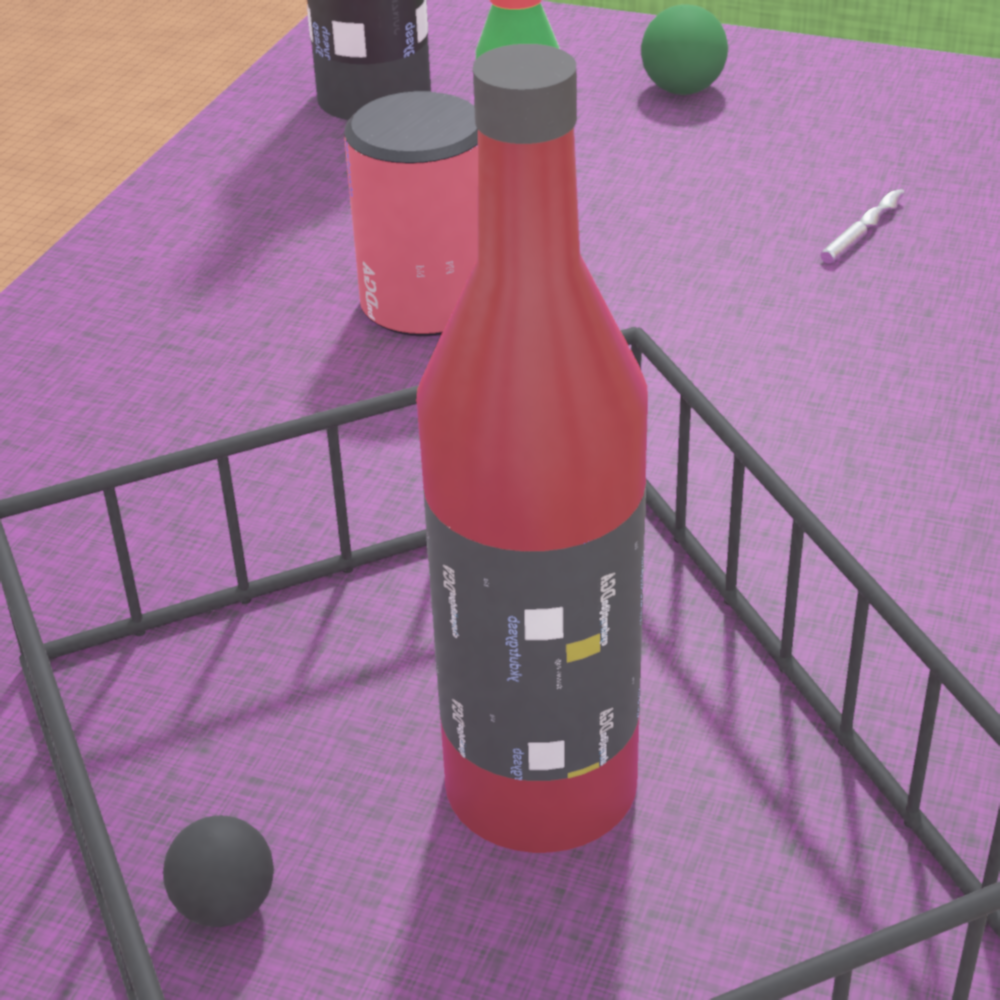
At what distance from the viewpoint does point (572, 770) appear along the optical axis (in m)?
0.640

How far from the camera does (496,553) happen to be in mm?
575

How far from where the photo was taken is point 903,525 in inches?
31.83

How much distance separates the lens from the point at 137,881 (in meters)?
0.661

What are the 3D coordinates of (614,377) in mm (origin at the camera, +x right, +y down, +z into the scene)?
(36, -39, 555)

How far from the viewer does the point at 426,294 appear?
0.921 metres

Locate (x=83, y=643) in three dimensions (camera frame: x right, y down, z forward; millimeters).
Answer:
(-178, 61, 754)

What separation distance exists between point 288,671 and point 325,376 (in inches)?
8.59

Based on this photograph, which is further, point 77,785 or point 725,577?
point 725,577

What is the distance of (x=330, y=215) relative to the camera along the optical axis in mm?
1047

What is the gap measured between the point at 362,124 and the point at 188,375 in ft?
0.519

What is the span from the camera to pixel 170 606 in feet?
2.518

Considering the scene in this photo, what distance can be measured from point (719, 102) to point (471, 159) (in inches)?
12.43

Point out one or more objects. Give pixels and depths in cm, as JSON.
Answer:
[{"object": "bottle", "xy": [534, 492], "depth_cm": 55.6}]

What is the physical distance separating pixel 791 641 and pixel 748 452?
0.081 m

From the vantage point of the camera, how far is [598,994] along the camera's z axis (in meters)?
0.616

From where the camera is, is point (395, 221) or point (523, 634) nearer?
point (523, 634)

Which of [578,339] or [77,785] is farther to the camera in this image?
[77,785]
